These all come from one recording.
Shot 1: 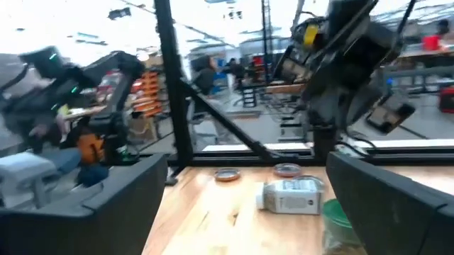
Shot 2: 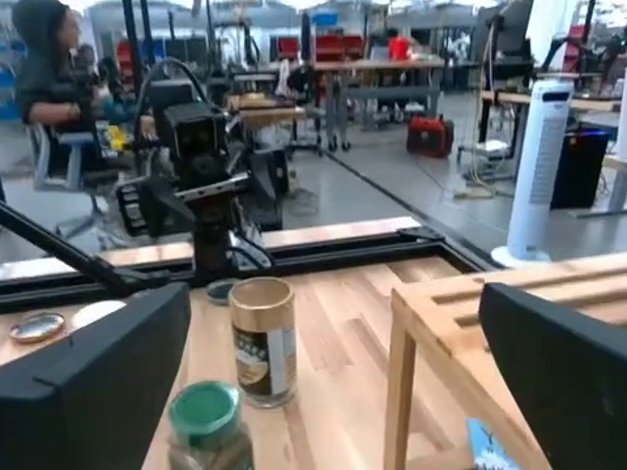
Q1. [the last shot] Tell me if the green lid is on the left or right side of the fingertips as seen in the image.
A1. left

